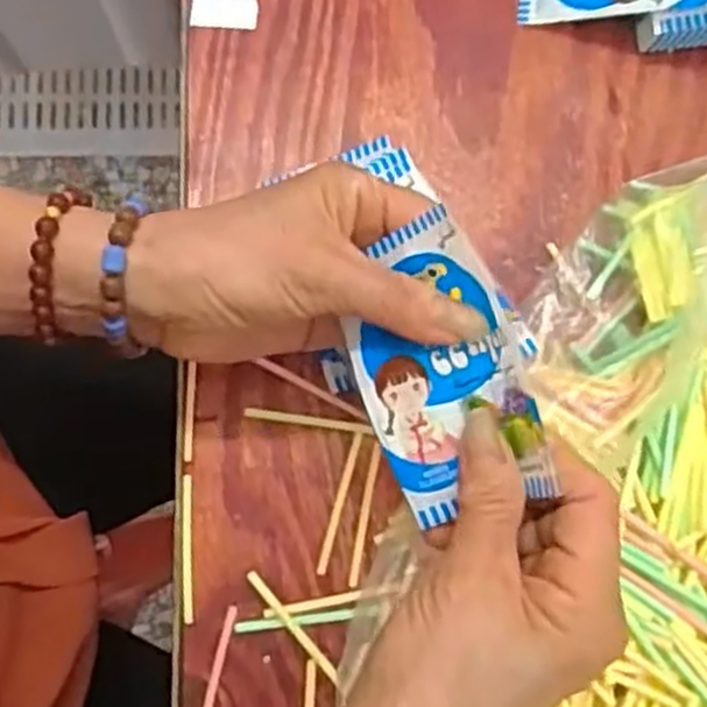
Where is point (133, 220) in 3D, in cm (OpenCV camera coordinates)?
(-7.7, -4.7, 31.0)

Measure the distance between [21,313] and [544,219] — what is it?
240 mm

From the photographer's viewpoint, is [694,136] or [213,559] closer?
[213,559]

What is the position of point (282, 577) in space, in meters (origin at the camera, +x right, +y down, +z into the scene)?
(-0.031, 0.096, 0.397)

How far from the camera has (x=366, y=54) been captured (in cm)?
43.7

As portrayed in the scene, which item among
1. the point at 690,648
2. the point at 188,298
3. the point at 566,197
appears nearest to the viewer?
the point at 188,298

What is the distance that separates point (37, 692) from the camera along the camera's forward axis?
0.405 metres

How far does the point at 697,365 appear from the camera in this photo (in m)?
0.387

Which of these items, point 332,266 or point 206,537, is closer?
point 332,266

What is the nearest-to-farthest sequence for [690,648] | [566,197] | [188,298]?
[188,298]
[690,648]
[566,197]

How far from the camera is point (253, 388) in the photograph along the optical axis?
1.344ft

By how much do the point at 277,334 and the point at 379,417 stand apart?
0.049m

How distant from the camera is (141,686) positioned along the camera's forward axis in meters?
0.552

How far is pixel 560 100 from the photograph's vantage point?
0.439 meters

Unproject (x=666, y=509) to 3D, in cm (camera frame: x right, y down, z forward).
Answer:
(12.7, 6.3, 37.9)

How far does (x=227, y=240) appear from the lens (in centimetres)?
30.7

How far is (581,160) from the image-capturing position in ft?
1.420

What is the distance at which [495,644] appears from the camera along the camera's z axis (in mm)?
279

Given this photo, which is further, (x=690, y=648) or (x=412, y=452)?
(x=690, y=648)

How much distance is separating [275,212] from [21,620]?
227 mm

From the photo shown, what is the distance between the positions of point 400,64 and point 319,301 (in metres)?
0.181

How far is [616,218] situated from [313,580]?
0.210 m

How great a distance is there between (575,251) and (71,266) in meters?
0.224
